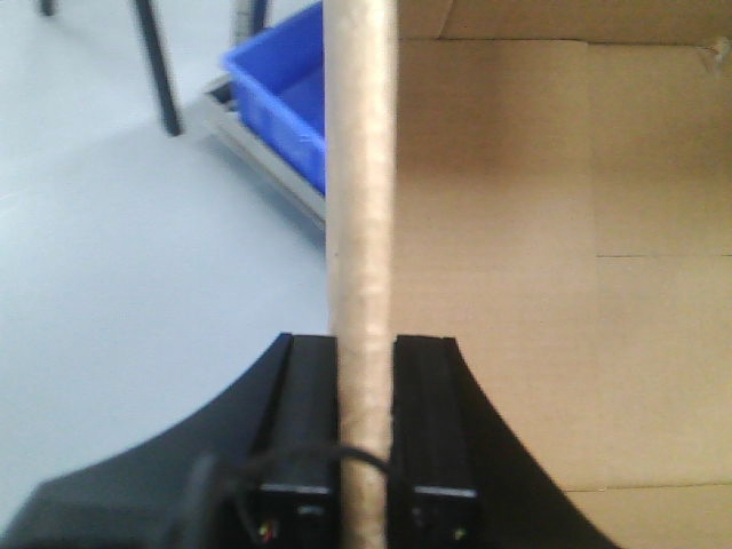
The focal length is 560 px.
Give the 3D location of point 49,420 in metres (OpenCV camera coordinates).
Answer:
(-0.591, 0.334, 1.114)

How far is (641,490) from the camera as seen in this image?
304mm

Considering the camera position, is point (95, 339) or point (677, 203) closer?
point (677, 203)

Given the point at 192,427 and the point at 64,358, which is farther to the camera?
the point at 64,358

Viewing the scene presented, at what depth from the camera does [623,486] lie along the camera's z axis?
0.995ft

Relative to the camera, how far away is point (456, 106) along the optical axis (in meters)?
0.322

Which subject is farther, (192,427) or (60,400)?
(60,400)

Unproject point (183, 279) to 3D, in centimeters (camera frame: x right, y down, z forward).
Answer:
(-38.5, 6.8, 129.5)

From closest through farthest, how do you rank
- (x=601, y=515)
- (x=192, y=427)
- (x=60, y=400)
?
1. (x=192, y=427)
2. (x=601, y=515)
3. (x=60, y=400)

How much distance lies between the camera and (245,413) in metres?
0.087

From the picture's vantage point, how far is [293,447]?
8.5 cm

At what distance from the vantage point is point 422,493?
0.074 m

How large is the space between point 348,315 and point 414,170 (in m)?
0.227

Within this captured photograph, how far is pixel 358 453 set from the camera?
91 mm

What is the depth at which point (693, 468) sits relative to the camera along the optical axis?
0.311 meters

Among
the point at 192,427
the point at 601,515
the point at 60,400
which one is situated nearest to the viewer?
the point at 192,427

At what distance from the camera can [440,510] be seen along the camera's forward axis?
0.242ft

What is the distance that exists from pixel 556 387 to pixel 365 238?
0.801 ft

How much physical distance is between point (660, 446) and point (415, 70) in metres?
0.247

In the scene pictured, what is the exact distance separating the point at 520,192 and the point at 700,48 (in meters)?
0.144

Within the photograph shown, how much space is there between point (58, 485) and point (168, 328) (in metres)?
1.248

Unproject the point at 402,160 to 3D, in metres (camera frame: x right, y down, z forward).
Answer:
(0.028, -0.051, 0.323)

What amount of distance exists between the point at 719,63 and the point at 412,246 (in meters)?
0.218
